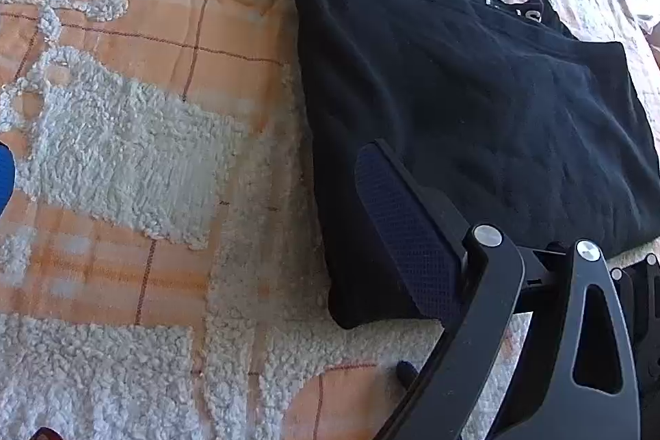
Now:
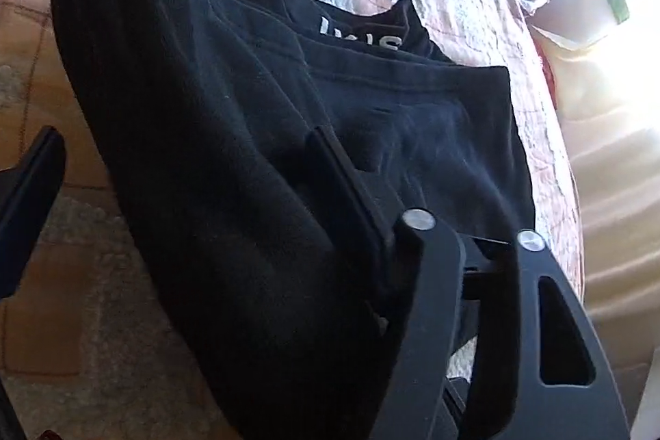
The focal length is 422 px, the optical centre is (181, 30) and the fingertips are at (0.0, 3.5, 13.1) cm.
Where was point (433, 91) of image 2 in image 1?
[568, 56]
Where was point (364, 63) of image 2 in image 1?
[518, 26]
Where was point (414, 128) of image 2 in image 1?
[558, 71]
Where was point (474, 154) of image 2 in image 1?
[603, 104]
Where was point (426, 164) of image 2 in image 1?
[569, 98]
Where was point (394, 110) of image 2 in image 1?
[542, 58]
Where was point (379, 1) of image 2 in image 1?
out of view
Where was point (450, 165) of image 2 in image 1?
[587, 103]
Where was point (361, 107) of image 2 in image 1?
[521, 53]
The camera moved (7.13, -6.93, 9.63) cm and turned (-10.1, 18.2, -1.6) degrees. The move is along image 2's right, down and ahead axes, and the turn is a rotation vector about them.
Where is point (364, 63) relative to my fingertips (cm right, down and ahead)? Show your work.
Same point in image 1: (518, 26)
Lens distortion: large, but it has little effect on this depth
Without the rotation = (518, 26) rotated by (10.1, -18.2, 1.6) degrees = (342, -36)
Disparity in y = -36 - 63 = -99 px
Pixels from centre = -36 - 30 = -66 px
Depth = (focal length * move down - pixels from centre * move ahead) / disparity = (422 * (-6.93) - (-66) * 9.63) / (-99) = (-2924.46 - (-635.58)) / (-99) = -2288.88 / (-99) = 23.1 cm
Right of the camera ~ 10.7 cm
Down from the camera ~ 1.9 cm
Offset = (right, down, depth) - fingertips = (10.7, 1.9, 23.1) - (0.0, 3.5, 13.1) = (10.7, -1.6, 10.0) cm
Between the fingers? no
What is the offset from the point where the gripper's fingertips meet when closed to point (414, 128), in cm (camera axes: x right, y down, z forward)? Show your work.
Same point in image 1: (558, 71)
Lens distortion: large, but it has little effect on this depth
Without the rotation = (558, 71) rotated by (10.1, -18.2, 1.6) degrees = (364, 2)
Disparity in y = 2 - 128 = -126 px
Pixels from centre = 2 - 30 = -28 px
Depth = (focal length * move down - pixels from centre * move ahead) / disparity = (422 * (-6.93) - (-28) * 9.63) / (-126) = (-2924.46 - (-269.64)) / (-126) = -2654.82 / (-126) = 21.1 cm
Right of the camera ~ 13.4 cm
Down from the camera ~ 5.6 cm
Offset = (right, down, depth) - fingertips = (13.4, 5.6, 21.1) - (0.0, 3.5, 13.1) = (13.4, 2.1, 8.0) cm
Between the fingers? no
